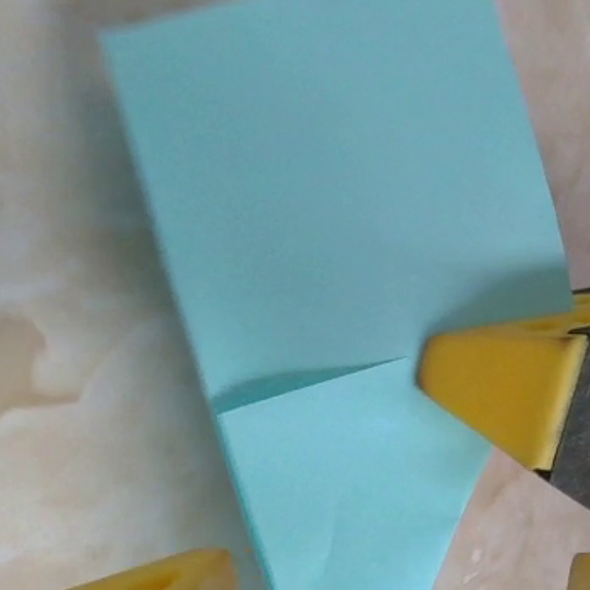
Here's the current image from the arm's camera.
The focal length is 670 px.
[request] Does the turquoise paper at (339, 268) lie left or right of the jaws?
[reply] left
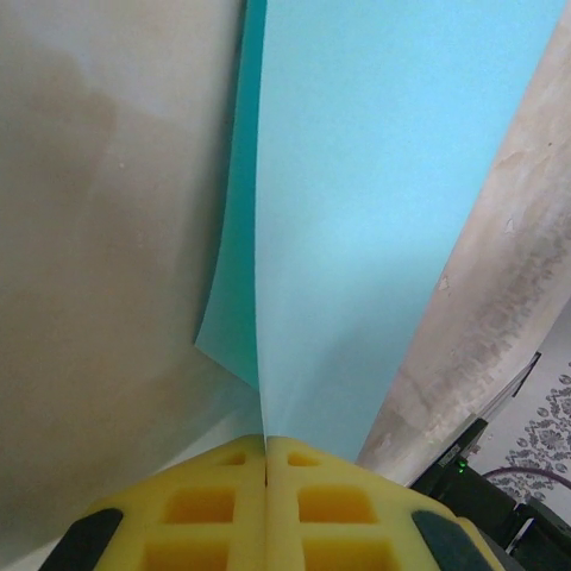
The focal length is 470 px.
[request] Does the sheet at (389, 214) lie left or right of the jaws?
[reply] right
